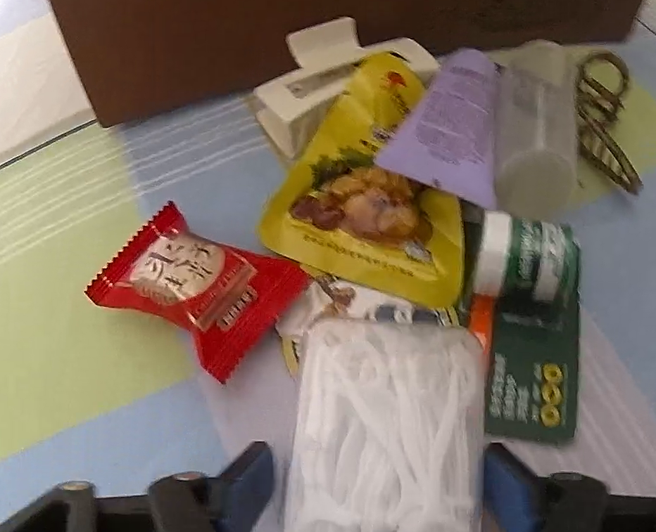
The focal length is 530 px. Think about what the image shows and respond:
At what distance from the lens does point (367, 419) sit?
5.31 inches

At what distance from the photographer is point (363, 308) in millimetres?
197

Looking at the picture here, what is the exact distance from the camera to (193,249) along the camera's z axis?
0.19 m

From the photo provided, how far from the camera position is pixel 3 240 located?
0.765ft

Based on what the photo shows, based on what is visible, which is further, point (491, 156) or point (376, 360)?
point (491, 156)

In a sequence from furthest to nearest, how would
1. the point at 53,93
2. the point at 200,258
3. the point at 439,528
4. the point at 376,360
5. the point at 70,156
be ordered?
the point at 53,93 > the point at 70,156 > the point at 200,258 > the point at 376,360 > the point at 439,528

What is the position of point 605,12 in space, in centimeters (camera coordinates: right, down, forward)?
(17.3, -17.1, 27.8)

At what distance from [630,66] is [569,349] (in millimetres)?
227

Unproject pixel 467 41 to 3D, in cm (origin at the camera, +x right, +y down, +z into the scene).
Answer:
(7.9, -13.5, 28.3)

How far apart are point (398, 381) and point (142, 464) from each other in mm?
100

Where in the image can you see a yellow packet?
(369,214)

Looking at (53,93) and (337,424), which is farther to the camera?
(53,93)

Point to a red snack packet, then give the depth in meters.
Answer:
[193,284], 0.176 meters

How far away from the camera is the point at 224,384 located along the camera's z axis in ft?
0.56

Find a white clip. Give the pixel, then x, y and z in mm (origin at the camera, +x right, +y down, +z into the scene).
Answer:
(319, 81), at (-5, -88, 240)

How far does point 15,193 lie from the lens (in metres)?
0.25

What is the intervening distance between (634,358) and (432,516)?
0.12m

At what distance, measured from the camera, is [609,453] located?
0.524ft

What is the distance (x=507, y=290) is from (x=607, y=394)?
0.185 feet

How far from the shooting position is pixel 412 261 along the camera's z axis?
0.653 feet

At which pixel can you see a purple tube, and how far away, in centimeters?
[453,123], 20.7 centimeters
